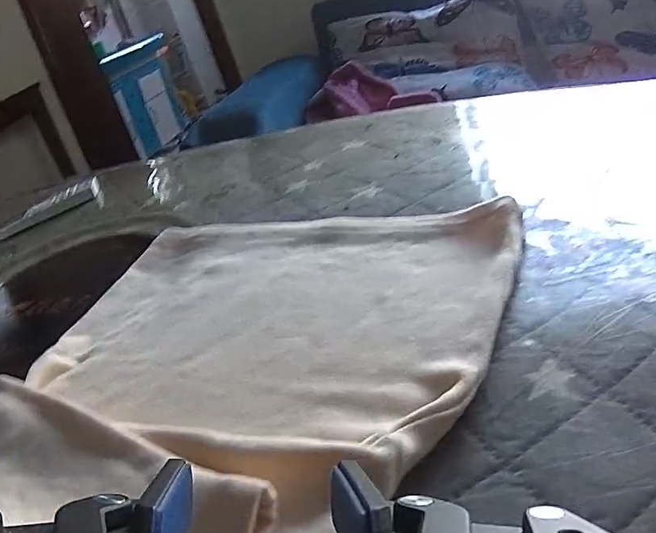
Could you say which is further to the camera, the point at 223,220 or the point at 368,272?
the point at 223,220

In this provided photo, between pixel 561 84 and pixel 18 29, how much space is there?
7.026ft

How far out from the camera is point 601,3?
1.513 m

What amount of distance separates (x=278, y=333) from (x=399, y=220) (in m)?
0.120

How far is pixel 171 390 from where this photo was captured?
0.915 feet

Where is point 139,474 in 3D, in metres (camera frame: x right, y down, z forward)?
(-0.075, 0.083, 0.219)

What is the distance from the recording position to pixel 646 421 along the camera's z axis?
19.3 cm

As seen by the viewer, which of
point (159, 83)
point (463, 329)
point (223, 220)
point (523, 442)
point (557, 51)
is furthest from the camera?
point (159, 83)

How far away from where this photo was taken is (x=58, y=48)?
2.275m

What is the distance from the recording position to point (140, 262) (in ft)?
1.412

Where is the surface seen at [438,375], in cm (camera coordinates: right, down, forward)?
(4.6, 4.4, 23.7)

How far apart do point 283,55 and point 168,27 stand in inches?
96.04

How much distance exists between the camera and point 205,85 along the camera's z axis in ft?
14.244

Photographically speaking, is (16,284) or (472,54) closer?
(16,284)

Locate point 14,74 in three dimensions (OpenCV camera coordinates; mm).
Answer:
(-1372, -905, 2307)

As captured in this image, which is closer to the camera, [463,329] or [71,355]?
[463,329]

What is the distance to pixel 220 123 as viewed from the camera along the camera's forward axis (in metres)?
1.398

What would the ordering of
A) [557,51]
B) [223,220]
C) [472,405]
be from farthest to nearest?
[557,51], [223,220], [472,405]

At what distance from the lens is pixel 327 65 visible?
6.116 feet

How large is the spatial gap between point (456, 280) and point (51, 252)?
1.366 feet

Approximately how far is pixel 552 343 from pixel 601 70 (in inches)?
63.28

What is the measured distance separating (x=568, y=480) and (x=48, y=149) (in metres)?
2.700

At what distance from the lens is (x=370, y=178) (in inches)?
18.28
